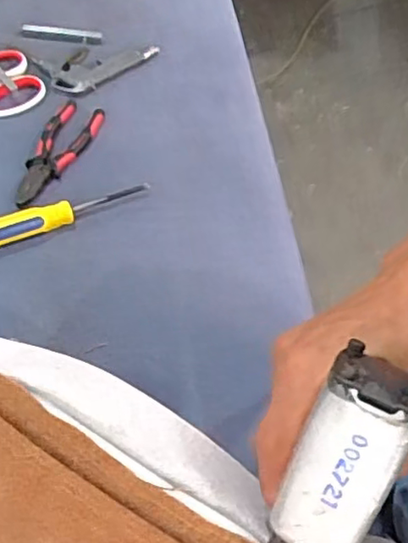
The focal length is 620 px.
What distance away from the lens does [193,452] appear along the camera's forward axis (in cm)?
36.5

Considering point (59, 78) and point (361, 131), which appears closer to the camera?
point (59, 78)

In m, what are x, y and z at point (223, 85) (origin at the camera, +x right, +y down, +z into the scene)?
(0.023, -0.229, 0.782)

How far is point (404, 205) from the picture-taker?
1.688 metres

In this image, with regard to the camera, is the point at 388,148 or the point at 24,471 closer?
the point at 24,471

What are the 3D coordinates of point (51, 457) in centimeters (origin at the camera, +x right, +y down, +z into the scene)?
(-8.5, 10.4, 34.0)

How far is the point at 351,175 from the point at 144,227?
46.13 inches

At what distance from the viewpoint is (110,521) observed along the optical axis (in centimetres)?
32.4

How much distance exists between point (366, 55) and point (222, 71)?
4.271ft

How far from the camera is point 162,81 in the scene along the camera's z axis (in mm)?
768

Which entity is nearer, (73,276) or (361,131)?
(73,276)

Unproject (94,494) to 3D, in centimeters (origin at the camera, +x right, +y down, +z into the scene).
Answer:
(-5.9, 12.1, 33.2)

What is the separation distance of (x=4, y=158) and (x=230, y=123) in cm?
26.8

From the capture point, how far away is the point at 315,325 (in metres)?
0.333

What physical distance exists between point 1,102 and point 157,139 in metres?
0.193

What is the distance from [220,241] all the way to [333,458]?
410mm

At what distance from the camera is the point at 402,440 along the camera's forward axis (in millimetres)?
262

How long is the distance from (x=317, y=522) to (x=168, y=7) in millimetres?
729

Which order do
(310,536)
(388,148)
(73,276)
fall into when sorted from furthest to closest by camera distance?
(388,148) → (73,276) → (310,536)

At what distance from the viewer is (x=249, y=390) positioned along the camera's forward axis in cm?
57.1

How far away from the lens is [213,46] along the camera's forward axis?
2.656 feet

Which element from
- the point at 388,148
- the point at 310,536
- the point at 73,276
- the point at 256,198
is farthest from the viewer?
the point at 388,148

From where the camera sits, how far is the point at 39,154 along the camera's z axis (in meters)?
0.683
